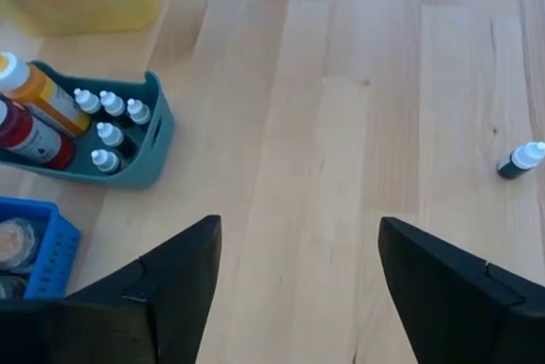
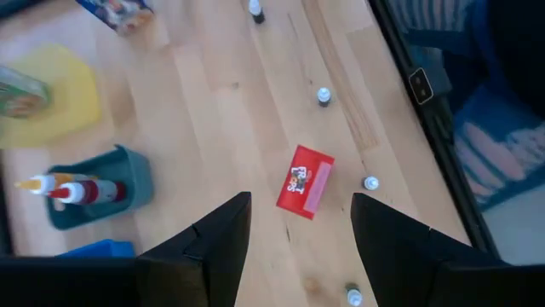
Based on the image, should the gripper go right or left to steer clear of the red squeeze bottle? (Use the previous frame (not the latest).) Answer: Right.
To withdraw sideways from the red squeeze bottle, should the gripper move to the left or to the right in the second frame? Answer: Right.
